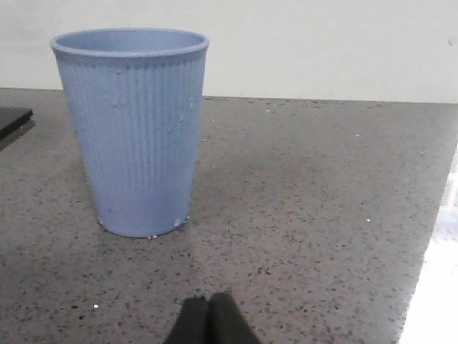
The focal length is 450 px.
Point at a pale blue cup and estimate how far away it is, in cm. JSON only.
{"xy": [132, 131], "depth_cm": 23.2}
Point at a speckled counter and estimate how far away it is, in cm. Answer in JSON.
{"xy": [320, 226], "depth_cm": 28.7}
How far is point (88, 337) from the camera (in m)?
0.200
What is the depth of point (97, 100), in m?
0.224
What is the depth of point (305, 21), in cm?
50.2
